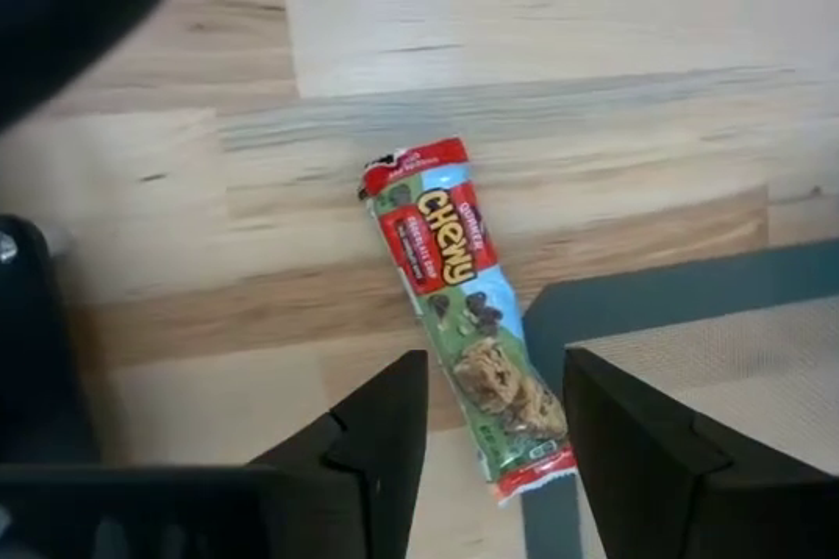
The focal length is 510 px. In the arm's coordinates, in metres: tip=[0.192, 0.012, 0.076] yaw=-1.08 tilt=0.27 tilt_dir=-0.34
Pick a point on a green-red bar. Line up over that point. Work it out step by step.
Green-red bar: pixel (469, 319)
Spot straight below the gripper: (439, 304)
Gap right in the picture ~ 0.011 m
Gap up in the picture ~ -0.006 m
Picture right, in the arm's axes = (cos(yaw), sin(yaw)) = (cos(-1.08), sin(-1.08)) = (0.471, -0.882)
Picture up, in the arm's axes = (-sin(yaw), cos(yaw)) = (0.882, 0.471)
Move = gap right * picture right + gap up * picture up = 0.011 * (0.471, -0.882) + (-0.006) * (0.882, 0.471) = (0.000, -0.013) m
Target = tip + move = (0.192, 0.012) + (0.000, -0.013) = (0.192, -0.001) m
Distance to move = sqrt(0.000**2 + (-0.013)**2) = 0.013 m
Already lined up (within 0.02 m)? 0.013 < 0.02, so yes
